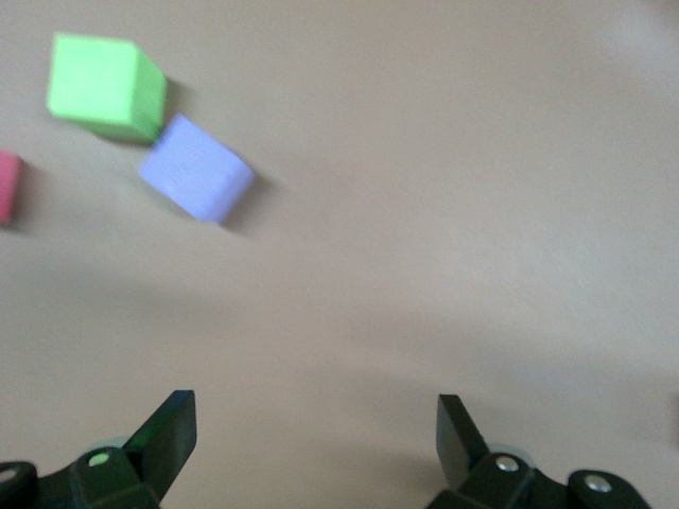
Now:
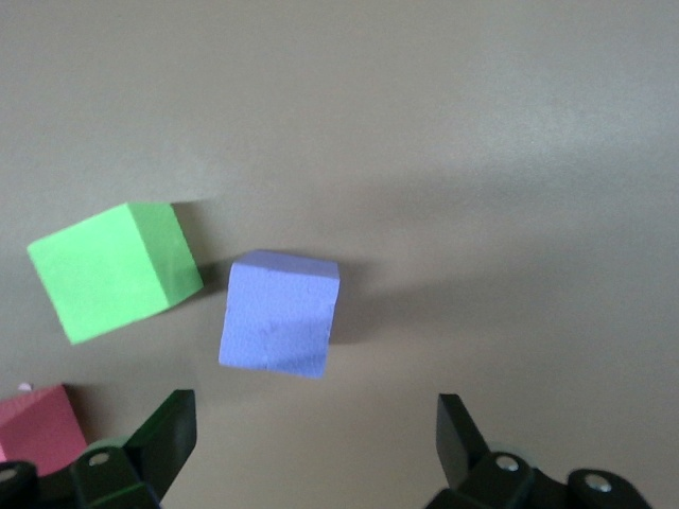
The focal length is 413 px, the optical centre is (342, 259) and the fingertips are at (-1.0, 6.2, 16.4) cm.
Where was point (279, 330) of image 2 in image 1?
[185, 169]
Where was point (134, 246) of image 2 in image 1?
[126, 72]
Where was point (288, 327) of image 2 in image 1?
[191, 170]
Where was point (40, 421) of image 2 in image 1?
out of view
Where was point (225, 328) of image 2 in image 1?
[153, 153]
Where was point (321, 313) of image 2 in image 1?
[218, 173]
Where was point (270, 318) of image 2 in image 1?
[183, 159]
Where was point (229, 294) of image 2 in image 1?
[169, 134]
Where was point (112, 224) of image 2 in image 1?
[120, 53]
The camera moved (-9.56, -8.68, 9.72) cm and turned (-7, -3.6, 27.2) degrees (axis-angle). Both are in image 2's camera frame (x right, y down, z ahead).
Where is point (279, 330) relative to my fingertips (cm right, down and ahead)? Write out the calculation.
Match in image 1: (185, 169)
Lens distortion: small
With the camera's turn undone = (185, 169) rotated by (7, 3.6, -27.2) degrees = (175, 196)
Parallax in y = 196 − 330 = -134 px
Pixels from centre = 196 − 259 = -63 px
Depth = (focal length × move down − pixels from centre × move ahead) ÷ parallax = (413 × (-8.68) − (-63) × 9.72) ÷ (-134) = (-3584.84 − (-612.36)) ÷ (-134) = -2972.48 ÷ (-134) = 22.2 cm
Right of the camera = (x − centre x) × depth ÷ focal length = (279 − 342) × 22.2 ÷ 413 = -3.4 cm
Down from the camera = (y − centre y) × depth ÷ focal length = (330 − 259) × 22.2 ÷ 413 = 3.8 cm
Offset = (right, down, depth) − fingertips = (-3.4, 3.8, 22.2) − (-1.0, 6.2, 16.4) = (-2.4, -2.4, 5.8) cm
Between the fingers? no
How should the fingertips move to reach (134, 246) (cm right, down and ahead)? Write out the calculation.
Match in image 1: (126, 72)
Lens distortion: small
With the camera's turn undone = (126, 72) rotated by (7, 3.6, -27.2) degrees = (75, 136)
Parallax in y = 136 − 246 = -110 px
Pixels from centre = 136 − 259 = -123 px
Depth = (focal length × move down − pixels from centre × move ahead) ÷ parallax = (413 × (-8.68) − (-123) × 9.72) ÷ (-110) = (-3584.84 − (-1195.56)) ÷ (-110) = -2389.28 ÷ (-110) = 21.7 cm
Right of the camera = (x − centre x) × depth ÷ focal length = (134 − 342) × 21.7 ÷ 413 = -10.9 cm
Down from the camera = (y − centre y) × depth ÷ focal length = (246 − 259) × 21.7 ÷ 413 = -0.7 cm
Offset = (right, down, depth) − fingertips = (-10.9, -0.7, 21.7) − (-1.0, 6.2, 16.4) = (-9.9, -6.9, 5.3) cm
Between the fingers? no
